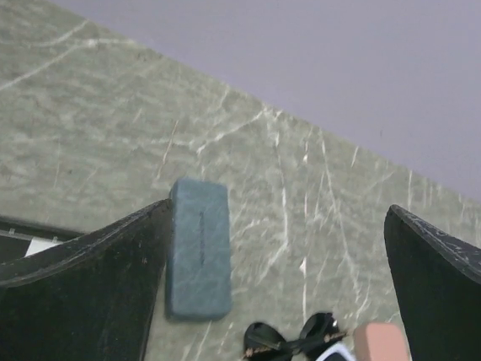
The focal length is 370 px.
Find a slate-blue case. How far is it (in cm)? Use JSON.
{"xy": [199, 250], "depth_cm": 40.5}
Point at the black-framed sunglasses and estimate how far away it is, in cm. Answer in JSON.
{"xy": [321, 328], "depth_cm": 45.8}
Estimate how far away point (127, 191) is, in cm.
43.3
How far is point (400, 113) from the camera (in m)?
0.670
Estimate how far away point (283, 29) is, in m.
0.546
